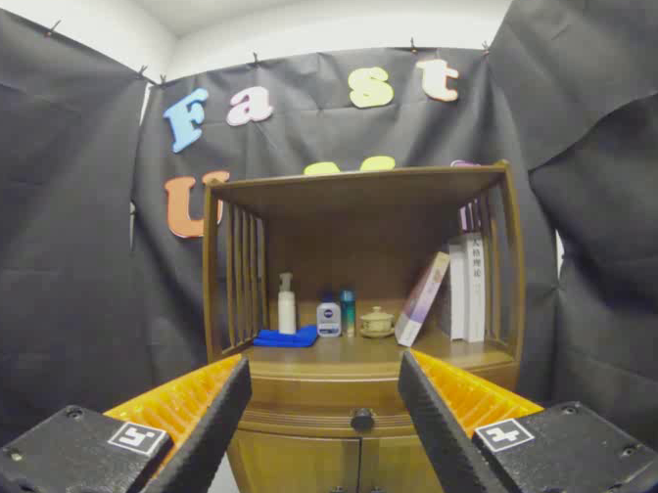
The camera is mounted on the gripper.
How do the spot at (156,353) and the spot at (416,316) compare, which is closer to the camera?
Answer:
spot at (416,316)
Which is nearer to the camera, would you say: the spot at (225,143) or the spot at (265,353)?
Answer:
spot at (265,353)
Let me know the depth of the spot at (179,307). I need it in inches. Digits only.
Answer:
47.1
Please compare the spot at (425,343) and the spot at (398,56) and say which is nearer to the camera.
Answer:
spot at (425,343)
